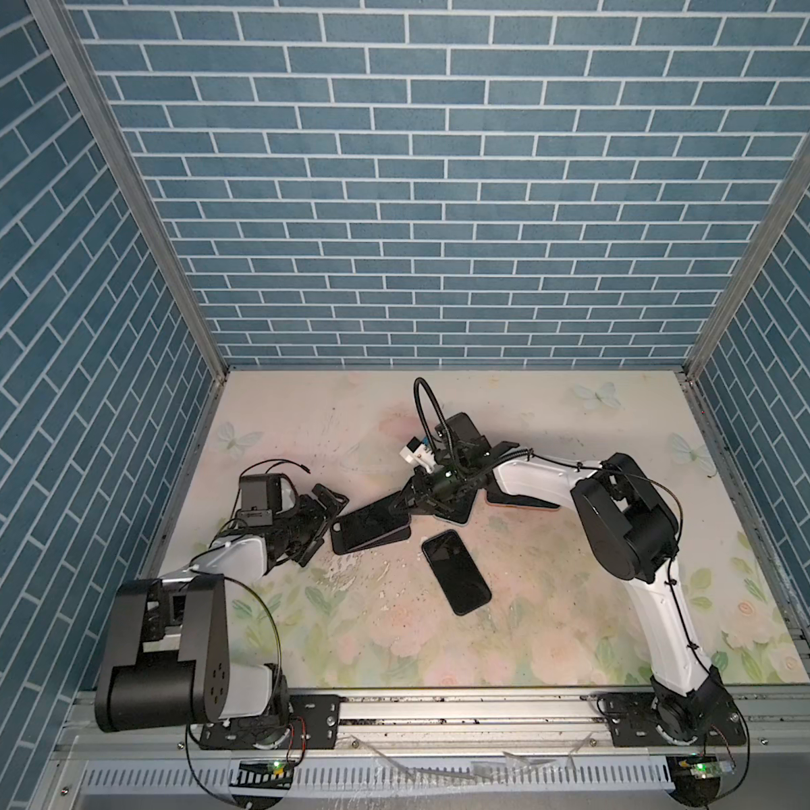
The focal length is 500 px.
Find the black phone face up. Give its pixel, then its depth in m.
(459, 579), 0.892 m
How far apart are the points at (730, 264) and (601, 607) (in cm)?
76.4
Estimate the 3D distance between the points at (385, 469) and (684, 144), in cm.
81.7
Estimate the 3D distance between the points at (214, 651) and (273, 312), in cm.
84.1
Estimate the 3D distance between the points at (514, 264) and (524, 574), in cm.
62.5
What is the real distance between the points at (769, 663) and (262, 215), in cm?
119.4
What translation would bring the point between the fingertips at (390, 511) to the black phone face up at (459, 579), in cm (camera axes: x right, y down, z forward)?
12.6, 11.5, -2.9
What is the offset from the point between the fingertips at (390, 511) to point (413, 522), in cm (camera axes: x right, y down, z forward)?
4.0, 3.1, 5.1
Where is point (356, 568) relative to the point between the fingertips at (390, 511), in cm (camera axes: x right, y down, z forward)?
-6.3, 10.2, -0.7
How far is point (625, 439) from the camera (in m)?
1.107
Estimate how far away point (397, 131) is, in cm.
84.6
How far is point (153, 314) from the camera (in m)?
0.994
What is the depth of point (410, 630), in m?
0.841
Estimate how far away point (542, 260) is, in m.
1.044
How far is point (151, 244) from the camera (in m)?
0.976
